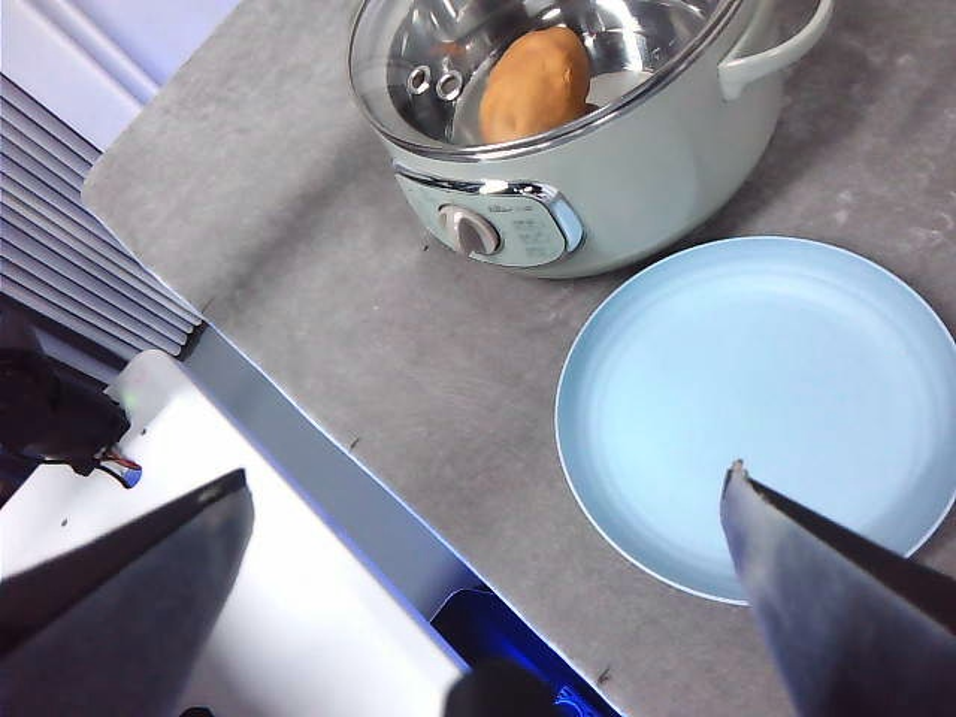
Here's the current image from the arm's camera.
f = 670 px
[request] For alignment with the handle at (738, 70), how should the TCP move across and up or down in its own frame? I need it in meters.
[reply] Right by 0.120 m, up by 0.083 m.
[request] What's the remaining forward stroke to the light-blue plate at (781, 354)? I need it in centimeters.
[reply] Approximately 23.1 cm.
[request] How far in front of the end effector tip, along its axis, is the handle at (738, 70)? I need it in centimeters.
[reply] Approximately 23.6 cm.
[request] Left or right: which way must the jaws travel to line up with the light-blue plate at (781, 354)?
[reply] Right.
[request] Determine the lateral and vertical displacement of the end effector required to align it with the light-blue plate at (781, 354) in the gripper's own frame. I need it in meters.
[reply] Right by 0.161 m, down by 0.061 m.
